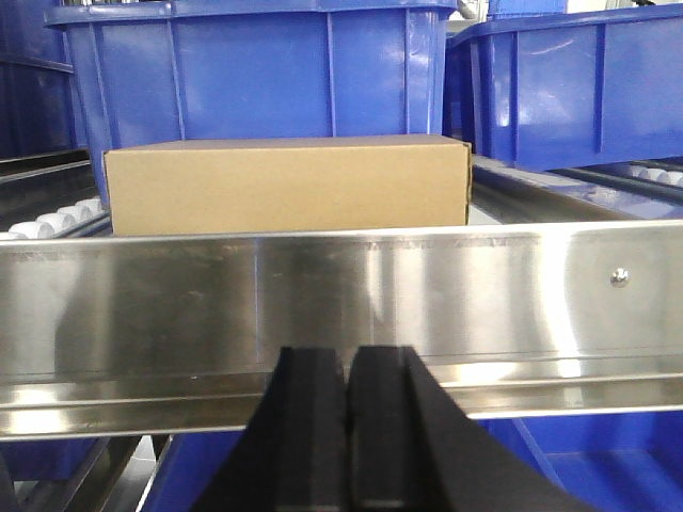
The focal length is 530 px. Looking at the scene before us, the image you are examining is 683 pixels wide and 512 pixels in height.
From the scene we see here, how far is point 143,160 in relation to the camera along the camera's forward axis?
1.091 feet

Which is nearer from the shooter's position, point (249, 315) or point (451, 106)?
point (249, 315)

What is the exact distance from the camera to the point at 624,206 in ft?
0.93

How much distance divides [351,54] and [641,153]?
41.9 cm

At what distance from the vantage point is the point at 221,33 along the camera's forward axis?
0.46 meters

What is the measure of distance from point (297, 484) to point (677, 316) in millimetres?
254

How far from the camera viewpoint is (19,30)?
83.1 cm

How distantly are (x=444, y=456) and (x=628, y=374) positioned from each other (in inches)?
9.39

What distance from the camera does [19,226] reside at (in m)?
0.39

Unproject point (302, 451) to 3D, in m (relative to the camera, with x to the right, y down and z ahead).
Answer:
(-0.006, 0.032, 0.078)

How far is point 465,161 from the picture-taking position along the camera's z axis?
12.92 inches

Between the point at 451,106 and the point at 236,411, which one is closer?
the point at 236,411

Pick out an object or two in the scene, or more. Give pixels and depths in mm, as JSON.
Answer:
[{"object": "plain tan cardboard box", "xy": [289, 185], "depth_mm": 332}]

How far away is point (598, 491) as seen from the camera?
90.0 centimetres

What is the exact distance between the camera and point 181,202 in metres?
0.34

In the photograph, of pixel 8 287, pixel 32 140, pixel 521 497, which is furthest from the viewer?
pixel 32 140

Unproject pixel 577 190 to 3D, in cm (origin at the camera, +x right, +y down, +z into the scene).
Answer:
(15.2, -3.0, 34.0)
